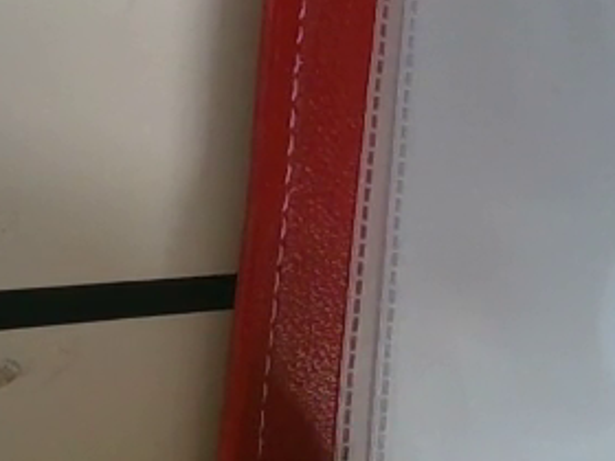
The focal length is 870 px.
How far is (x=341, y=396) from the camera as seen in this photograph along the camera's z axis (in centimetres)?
10.0

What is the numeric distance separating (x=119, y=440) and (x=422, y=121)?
1.95 inches

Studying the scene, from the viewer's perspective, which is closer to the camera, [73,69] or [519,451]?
[73,69]

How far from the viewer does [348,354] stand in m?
0.100

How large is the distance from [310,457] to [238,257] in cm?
2.4

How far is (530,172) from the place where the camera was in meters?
0.110

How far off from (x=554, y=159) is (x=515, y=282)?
0.056 feet

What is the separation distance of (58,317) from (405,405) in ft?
0.135

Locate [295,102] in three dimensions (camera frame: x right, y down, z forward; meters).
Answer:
(-0.001, -0.014, 0.095)

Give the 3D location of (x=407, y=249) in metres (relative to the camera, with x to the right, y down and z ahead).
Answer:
(0.012, 0.002, 0.102)

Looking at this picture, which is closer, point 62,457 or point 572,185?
point 62,457

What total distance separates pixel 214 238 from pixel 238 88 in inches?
0.68

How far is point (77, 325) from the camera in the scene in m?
0.092

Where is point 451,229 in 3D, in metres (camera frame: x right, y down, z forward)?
(0.018, 0.000, 0.105)

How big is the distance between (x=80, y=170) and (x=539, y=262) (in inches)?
2.30

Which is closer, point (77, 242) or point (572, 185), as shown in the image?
point (77, 242)

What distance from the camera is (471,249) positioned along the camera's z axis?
0.107 metres

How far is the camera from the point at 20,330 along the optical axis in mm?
89

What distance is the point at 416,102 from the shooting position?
4.01 inches

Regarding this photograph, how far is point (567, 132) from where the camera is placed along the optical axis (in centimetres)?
11.3

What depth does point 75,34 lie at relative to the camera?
0.297 ft
